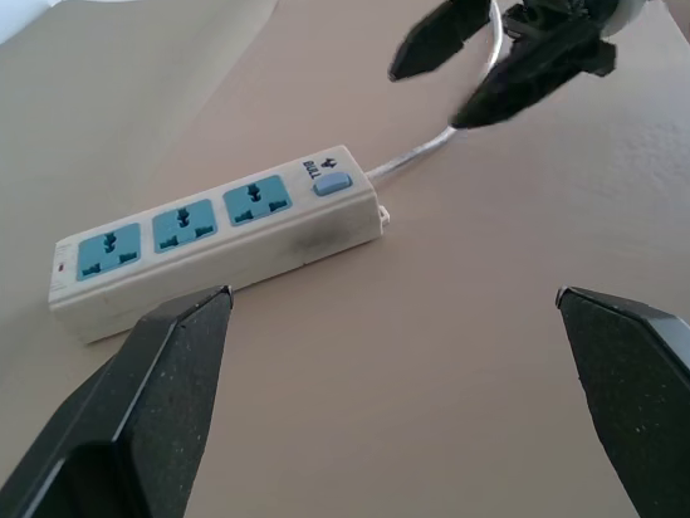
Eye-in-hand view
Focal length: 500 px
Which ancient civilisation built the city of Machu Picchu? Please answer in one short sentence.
Machu Picchu was built by the Inca civilisation.
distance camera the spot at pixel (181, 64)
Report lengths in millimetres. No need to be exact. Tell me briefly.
541 mm from the camera.
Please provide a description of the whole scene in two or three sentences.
A white power strip with three blue sockets and a blue switch lies on a plain, pale surface, with a white cable running from one end. Two dark gripper jaws extend into the view from the lower left and lower right. Another dark, jointed object with pointed ends is visible at the top, near the cable.
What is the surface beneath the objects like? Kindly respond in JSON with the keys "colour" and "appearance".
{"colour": "pale pinkish beige", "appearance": "plain and mostly smooth"}
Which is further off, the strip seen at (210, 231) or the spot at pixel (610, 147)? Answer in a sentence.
The spot at pixel (610, 147), it's more distant.
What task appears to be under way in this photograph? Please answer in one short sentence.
A gripper appears to be positioned to handle a power strip or its cable.
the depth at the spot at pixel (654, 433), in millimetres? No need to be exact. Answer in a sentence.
The camera is 71 mm from the spot at pixel (654, 433).
